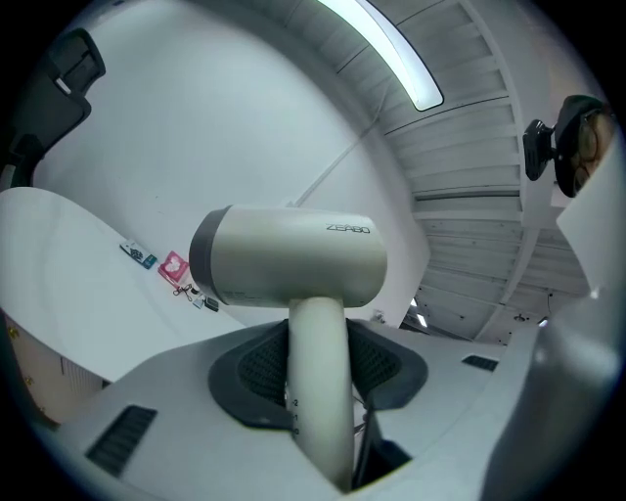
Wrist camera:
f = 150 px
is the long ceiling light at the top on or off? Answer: it's on
Range to the spot at (396,128)? Answer: 100.3 cm
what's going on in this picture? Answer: a fisheye view shows a gripper holding a pale hair dryer in a room with white tables, a black chair and a bright ceiling light.
Which is at less depth: the point @ (294,255) or the spot at (301,170)? Answer: the point @ (294,255)
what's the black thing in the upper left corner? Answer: it looks like part of a black office chair.
